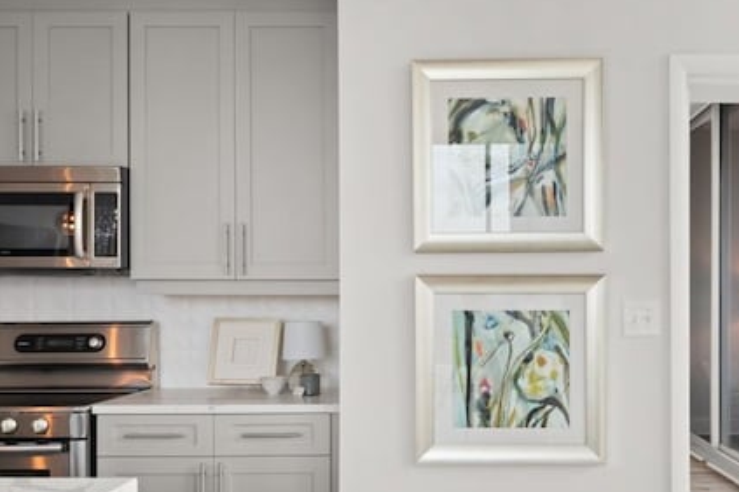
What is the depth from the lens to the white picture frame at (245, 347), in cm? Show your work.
Edges: (210, 351), (281, 351)
True span across the view: about 30.3 cm
Apparent span = 281 - 210 = 71 px
Focal length: about 870 px
Distance from the camera = focal length * true span / apparent span = 870 * 30.3 / 71 = 371.3 cm
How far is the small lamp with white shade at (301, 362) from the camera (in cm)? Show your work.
Edges: (305, 320), (301, 396)
True span across the view: about 30.7 cm
Apparent span = sqrt((305 - 301)^2 + (396 - 320)^2) = 76 px
Distance from the camera = focal length * true span / apparent span = 870 * 30.7 / 76 = 351.4 cm
